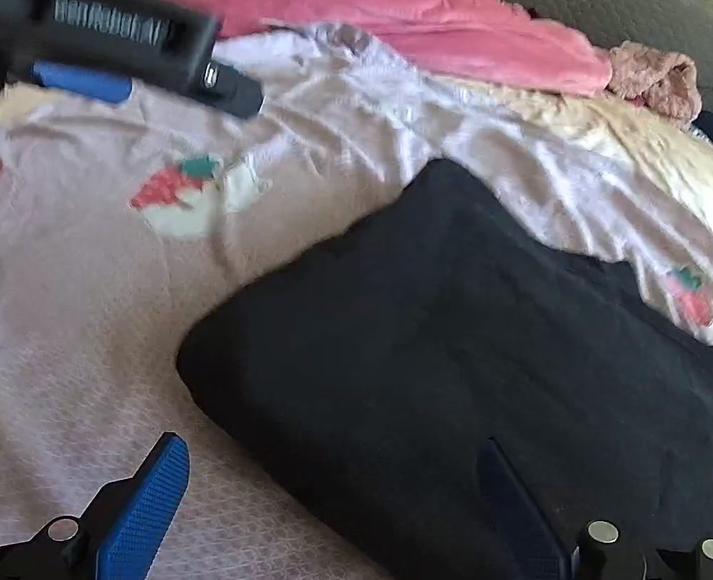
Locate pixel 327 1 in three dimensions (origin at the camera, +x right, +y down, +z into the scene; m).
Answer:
(-0.043, -0.499, 0.631)

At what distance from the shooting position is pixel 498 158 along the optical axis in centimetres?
34.6

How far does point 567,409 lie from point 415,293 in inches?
3.18

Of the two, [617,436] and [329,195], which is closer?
[617,436]

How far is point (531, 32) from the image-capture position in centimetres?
75.4

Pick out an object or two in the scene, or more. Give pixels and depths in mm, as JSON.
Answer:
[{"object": "folded black garment", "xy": [515, 400], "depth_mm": 156}]

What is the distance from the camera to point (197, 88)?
4.92 inches

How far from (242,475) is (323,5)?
2.422 ft

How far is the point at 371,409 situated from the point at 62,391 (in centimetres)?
12.5

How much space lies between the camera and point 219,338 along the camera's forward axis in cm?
15.5

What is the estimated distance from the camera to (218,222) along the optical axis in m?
0.24

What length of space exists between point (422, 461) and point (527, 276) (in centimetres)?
12.0

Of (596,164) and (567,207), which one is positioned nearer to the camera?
(567,207)

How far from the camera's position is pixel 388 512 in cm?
12.9

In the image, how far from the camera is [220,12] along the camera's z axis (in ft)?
1.99

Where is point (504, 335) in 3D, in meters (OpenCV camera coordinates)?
(0.063, 0.019, 0.178)

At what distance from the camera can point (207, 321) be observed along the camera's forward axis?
0.16 meters
